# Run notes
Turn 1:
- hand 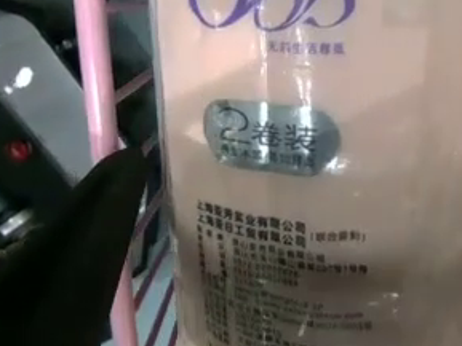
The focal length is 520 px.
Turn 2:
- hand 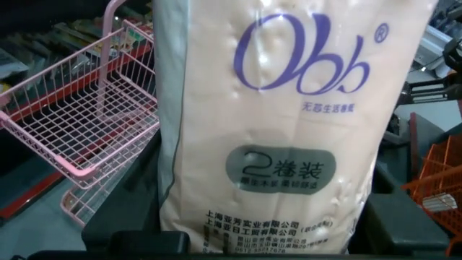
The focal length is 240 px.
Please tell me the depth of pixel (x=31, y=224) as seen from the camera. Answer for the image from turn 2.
Measured from the camera, pixel (x=31, y=224) is 1.000 m away.
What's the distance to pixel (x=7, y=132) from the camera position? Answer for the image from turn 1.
Seen from the camera, pixel (x=7, y=132) lies at a depth of 0.689 m.
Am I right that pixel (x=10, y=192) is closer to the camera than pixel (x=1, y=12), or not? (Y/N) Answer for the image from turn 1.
N
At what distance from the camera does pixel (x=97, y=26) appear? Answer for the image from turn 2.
The distance between the lens and pixel (x=97, y=26) is 1.046 m.
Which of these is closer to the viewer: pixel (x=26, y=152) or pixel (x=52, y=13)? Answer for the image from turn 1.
Checking pixel (x=26, y=152) against pixel (x=52, y=13), the one with less depth is pixel (x=26, y=152).
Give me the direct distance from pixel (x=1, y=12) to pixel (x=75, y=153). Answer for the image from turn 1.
The distance from pixel (x=1, y=12) to pixel (x=75, y=153) is 0.178 m.
